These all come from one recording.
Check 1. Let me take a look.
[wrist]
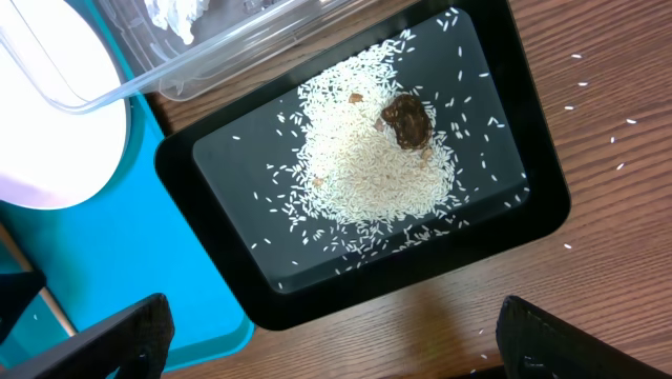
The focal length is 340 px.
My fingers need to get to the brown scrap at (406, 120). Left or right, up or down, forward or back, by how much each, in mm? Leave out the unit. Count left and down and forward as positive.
(-53, -11, 181)
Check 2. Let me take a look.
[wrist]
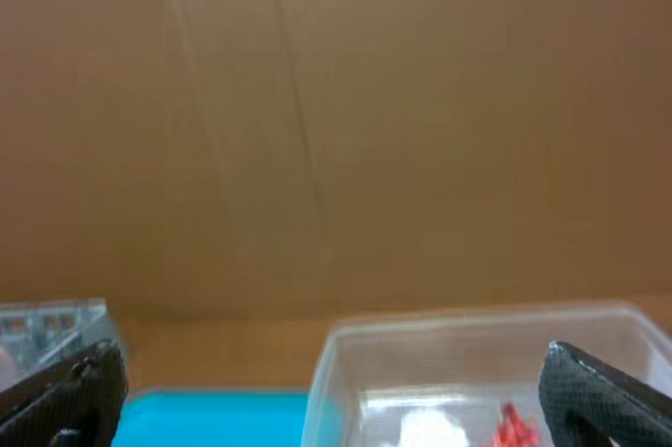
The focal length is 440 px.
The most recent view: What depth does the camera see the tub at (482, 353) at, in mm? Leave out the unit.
472
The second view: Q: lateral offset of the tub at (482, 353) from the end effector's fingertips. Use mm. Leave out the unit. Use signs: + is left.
-163
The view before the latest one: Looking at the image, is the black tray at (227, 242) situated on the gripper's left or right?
left
